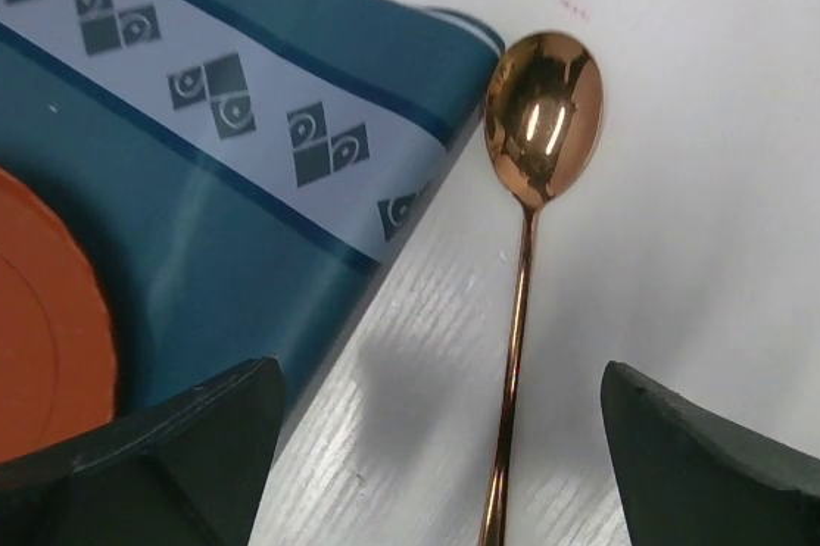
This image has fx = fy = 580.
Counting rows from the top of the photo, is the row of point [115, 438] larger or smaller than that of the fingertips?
The row number is larger for point [115, 438].
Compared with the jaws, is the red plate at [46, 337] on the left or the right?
My answer: left.
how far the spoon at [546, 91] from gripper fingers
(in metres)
I estimate 0.099 m.
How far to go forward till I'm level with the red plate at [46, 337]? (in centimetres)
The red plate at [46, 337] is 4.2 cm ahead.
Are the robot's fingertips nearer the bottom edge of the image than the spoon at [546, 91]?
Yes.
